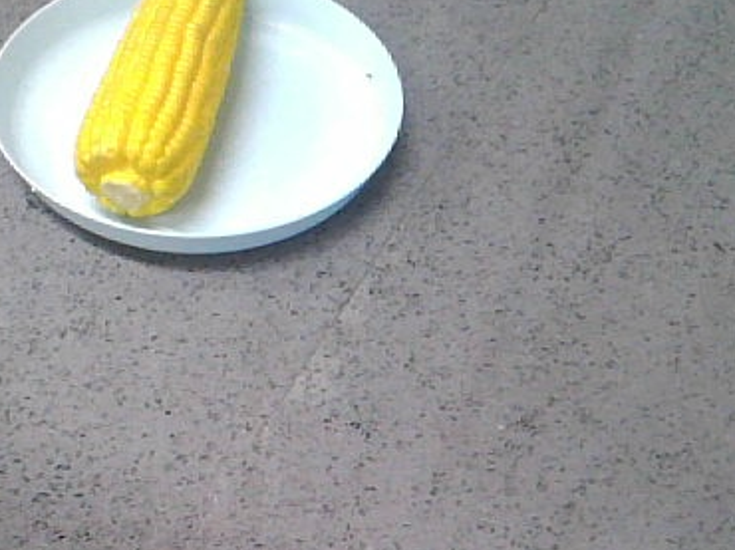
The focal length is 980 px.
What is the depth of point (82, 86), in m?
0.460
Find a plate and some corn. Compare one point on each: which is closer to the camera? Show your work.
Plate: at (306, 132), depth ≈ 45.1 cm
Corn: at (161, 78), depth ≈ 39.6 cm
Depths: 39.6 < 45.1
Closer to the camera: corn
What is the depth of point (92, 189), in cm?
40.1
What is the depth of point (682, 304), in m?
0.402
